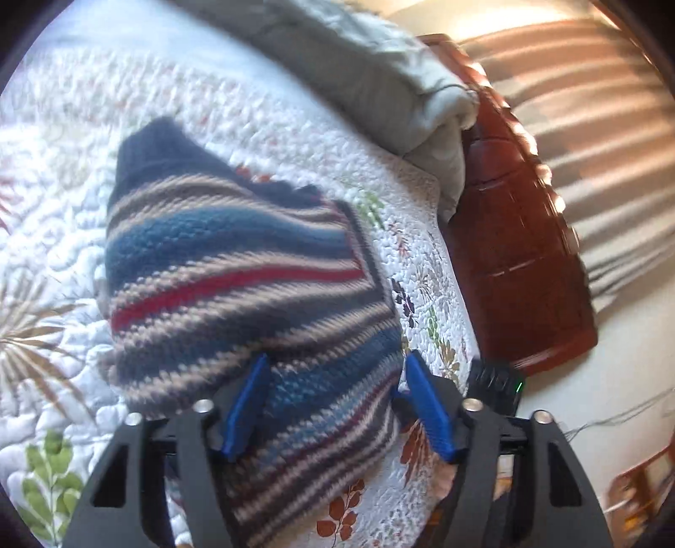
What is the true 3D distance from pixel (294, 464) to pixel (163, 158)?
Measured point to point, pixel (294, 464) and pixel (163, 158) are 18.5 cm apart.
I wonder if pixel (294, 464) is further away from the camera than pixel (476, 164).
No.
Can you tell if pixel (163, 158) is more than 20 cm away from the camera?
No.
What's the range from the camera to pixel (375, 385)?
The camera is separated from pixel (375, 385) by 18.4 cm.
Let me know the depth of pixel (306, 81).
The scene depth at pixel (306, 81) is 44.3 cm.
